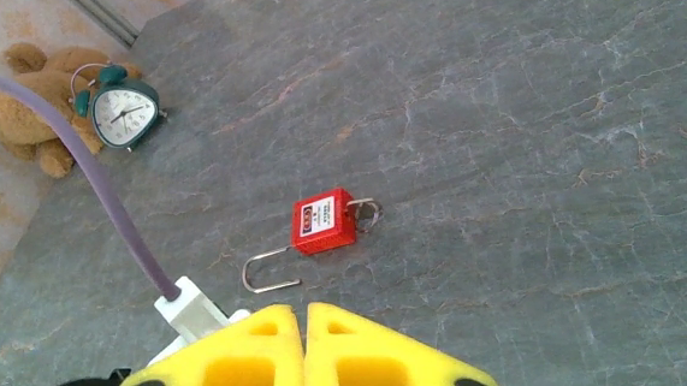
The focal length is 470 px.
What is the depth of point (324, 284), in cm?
34.0
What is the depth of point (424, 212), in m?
0.325
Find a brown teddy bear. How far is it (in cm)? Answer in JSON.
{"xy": [22, 131], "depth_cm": 65.6}
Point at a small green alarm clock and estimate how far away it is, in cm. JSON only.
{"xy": [124, 110], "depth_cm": 60.1}
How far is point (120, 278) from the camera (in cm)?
48.9
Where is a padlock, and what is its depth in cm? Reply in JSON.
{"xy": [327, 218], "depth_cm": 34.4}
